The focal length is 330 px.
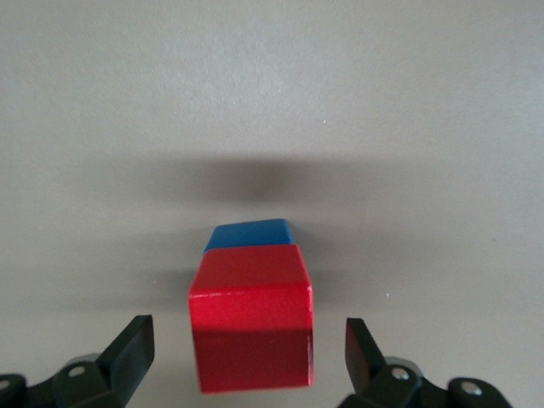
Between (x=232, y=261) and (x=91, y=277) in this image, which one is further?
(x=91, y=277)

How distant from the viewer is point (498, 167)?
222 mm

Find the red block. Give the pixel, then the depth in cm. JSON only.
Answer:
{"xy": [252, 319], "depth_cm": 12.9}

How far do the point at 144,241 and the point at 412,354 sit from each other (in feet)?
0.716

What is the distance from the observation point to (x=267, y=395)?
25.8 cm

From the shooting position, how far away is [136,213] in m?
0.218

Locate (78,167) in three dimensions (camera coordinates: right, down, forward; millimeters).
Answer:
(-125, -25, 209)

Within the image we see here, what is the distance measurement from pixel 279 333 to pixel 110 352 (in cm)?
6.3

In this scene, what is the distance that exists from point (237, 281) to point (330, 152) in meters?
0.116

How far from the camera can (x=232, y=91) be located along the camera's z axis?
0.203m

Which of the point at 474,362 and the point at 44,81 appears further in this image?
the point at 474,362

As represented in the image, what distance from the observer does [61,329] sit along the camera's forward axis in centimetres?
23.6

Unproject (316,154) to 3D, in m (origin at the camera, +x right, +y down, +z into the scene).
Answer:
(0.028, -0.033, 0.214)

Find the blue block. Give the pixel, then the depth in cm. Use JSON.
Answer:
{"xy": [249, 234], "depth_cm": 19.9}

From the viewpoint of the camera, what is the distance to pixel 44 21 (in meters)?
0.189

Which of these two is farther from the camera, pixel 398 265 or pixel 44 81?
pixel 398 265

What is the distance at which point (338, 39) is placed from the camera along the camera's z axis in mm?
198

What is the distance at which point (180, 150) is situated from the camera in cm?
21.0

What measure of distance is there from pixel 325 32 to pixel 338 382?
25.2 cm
